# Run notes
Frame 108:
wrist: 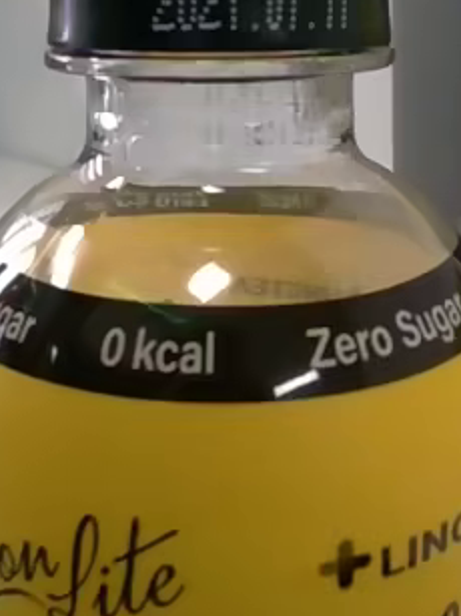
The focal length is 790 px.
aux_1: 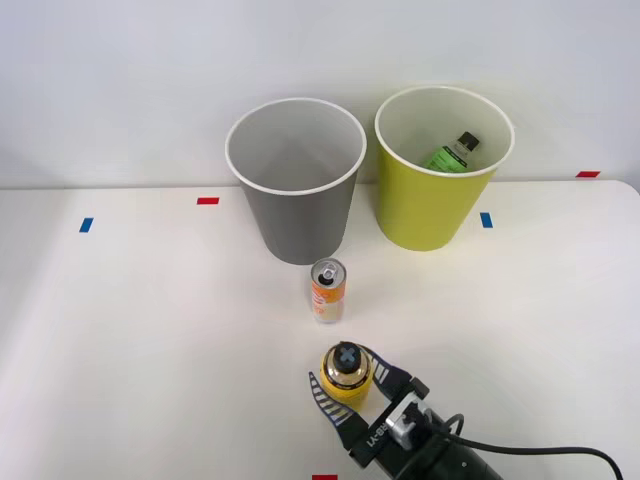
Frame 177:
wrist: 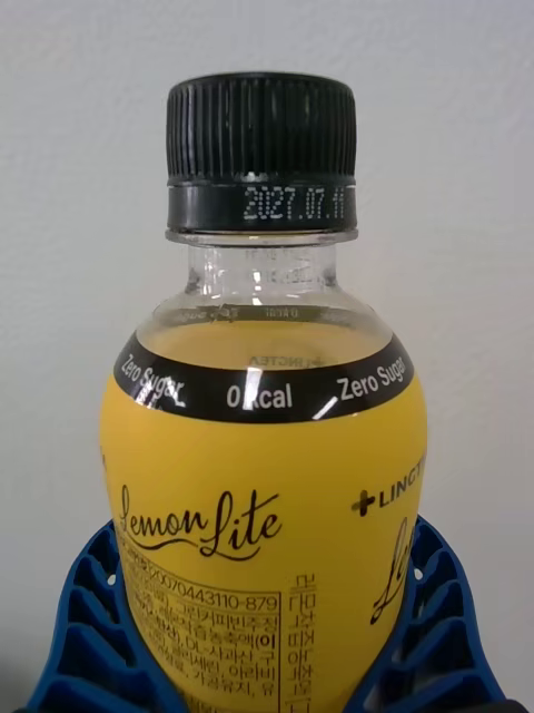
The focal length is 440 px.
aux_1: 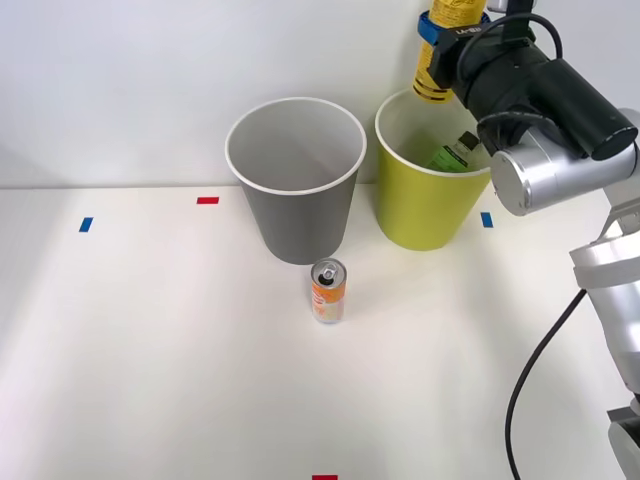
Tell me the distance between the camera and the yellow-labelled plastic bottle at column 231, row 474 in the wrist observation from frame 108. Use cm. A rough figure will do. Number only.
7

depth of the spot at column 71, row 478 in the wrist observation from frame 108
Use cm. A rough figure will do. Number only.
7

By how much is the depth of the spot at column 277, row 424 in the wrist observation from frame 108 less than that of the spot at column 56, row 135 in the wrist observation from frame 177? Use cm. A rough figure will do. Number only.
11

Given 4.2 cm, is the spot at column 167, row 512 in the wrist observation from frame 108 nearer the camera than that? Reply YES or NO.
NO

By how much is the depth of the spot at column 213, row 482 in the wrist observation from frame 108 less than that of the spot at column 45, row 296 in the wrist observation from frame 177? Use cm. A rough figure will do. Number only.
12

